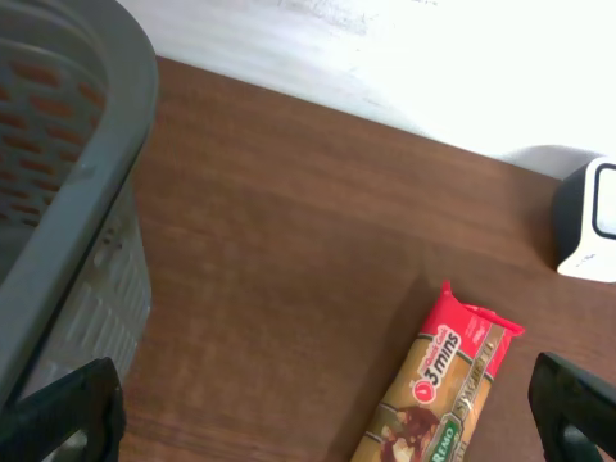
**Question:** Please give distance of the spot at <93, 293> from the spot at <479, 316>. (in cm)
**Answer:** about 34.2 cm

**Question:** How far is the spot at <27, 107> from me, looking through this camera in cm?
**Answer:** about 25.6 cm

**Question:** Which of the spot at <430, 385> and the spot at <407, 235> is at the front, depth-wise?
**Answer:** the spot at <430, 385>

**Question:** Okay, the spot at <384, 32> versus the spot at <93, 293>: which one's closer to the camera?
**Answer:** the spot at <93, 293>

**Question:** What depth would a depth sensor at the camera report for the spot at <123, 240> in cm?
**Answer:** about 26.4 cm

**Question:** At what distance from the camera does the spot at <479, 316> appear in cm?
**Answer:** about 40.8 cm

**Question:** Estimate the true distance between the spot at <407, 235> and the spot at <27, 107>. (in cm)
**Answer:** about 37.3 cm

